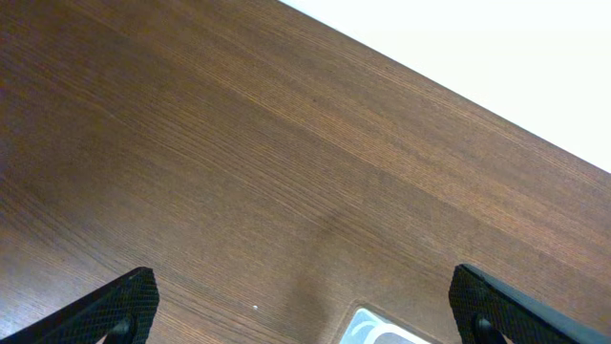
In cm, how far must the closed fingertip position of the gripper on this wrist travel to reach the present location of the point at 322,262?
31.0

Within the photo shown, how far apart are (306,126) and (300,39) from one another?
0.127 meters

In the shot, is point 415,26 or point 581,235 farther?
point 581,235

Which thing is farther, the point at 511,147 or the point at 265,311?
the point at 511,147

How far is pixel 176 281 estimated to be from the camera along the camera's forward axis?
37.8 centimetres

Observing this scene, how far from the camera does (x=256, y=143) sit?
0.409 m

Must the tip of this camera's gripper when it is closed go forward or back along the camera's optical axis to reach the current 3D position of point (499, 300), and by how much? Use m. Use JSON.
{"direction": "back", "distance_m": 0.023}

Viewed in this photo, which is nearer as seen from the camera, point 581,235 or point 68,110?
point 68,110

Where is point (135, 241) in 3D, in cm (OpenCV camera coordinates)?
(-21.2, 8.4, 38.0)

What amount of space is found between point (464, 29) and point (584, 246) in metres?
0.347

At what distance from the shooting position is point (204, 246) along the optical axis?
386mm

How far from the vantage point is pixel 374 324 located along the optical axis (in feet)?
1.274

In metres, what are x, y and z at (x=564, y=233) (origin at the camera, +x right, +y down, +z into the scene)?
(0.359, 0.085, 0.427)

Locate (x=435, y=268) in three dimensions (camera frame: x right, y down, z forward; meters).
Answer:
(0.169, 0.126, 0.405)

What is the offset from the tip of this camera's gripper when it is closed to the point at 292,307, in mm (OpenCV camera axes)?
(-17, 133, 289)

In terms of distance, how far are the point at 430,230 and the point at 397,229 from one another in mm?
45

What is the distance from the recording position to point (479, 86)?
41.5cm

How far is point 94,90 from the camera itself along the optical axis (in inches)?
15.92

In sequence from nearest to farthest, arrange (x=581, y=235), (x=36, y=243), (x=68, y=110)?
1. (x=36, y=243)
2. (x=68, y=110)
3. (x=581, y=235)

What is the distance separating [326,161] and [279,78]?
131 mm

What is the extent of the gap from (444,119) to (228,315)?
1.269ft

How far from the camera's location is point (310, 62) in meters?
0.431

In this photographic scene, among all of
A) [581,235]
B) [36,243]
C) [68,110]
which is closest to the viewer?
[36,243]

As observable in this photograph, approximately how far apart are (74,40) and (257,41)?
0.244 meters

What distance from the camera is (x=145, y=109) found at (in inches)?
15.96

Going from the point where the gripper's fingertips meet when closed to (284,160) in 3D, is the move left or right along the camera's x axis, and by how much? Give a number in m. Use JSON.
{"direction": "left", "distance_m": 0.029}

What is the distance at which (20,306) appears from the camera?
14.21 inches
